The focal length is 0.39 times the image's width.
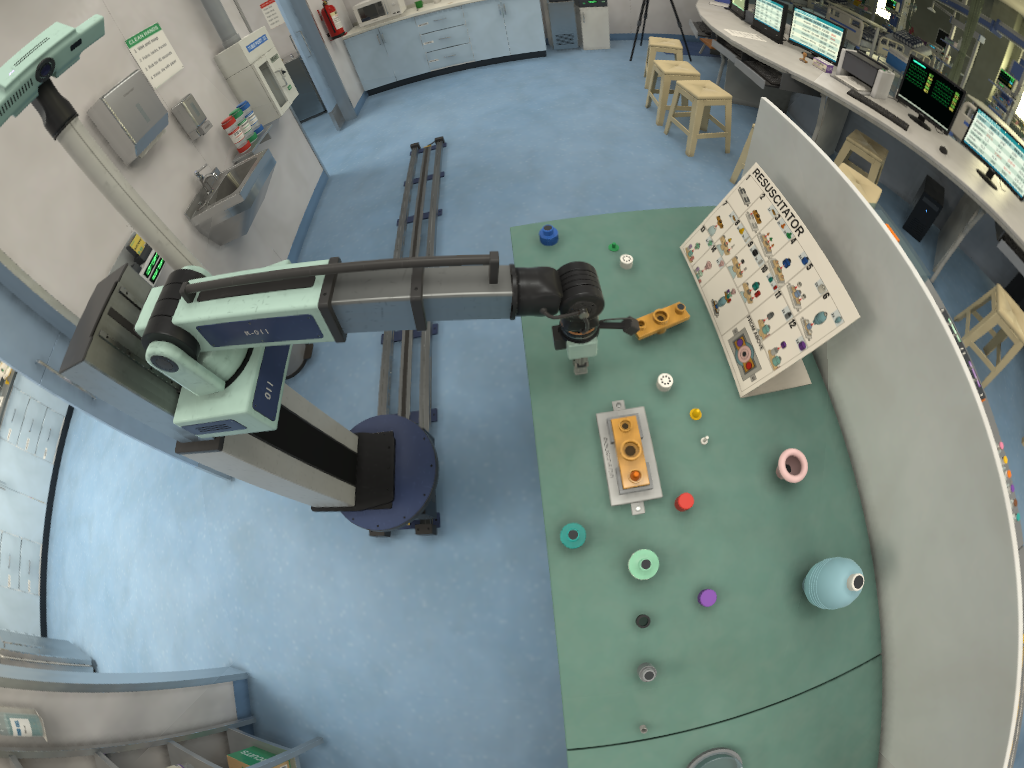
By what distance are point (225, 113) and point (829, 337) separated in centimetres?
281.9

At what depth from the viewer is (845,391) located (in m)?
0.632

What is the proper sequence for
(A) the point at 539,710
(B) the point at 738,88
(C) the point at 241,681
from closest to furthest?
(A) the point at 539,710
(C) the point at 241,681
(B) the point at 738,88

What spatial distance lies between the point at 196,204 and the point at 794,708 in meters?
2.719

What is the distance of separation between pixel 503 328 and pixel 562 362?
104.2 cm

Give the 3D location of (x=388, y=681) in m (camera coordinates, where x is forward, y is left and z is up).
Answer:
(1.213, 0.480, -1.156)

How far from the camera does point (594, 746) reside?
1.608 feet

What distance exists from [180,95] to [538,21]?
3.579m

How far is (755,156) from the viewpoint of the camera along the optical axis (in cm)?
77.5

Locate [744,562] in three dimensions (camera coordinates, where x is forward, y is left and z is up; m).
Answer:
(0.590, -0.418, -0.321)

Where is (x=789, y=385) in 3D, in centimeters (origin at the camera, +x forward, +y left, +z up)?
(71.4, -58.9, -0.3)

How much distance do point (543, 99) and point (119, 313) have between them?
11.467ft

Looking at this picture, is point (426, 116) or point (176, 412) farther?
point (426, 116)

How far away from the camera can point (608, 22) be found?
311.2 centimetres

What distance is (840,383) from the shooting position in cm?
64.7

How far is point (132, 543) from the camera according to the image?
161.8 centimetres

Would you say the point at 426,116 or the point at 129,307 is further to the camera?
the point at 426,116

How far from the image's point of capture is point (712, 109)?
256.4 cm

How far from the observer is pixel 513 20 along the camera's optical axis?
117.63 inches

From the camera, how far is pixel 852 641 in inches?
18.13

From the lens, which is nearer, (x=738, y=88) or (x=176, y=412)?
(x=176, y=412)

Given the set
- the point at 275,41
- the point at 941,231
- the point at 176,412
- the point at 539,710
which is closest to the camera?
the point at 176,412

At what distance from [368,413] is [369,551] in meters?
0.619
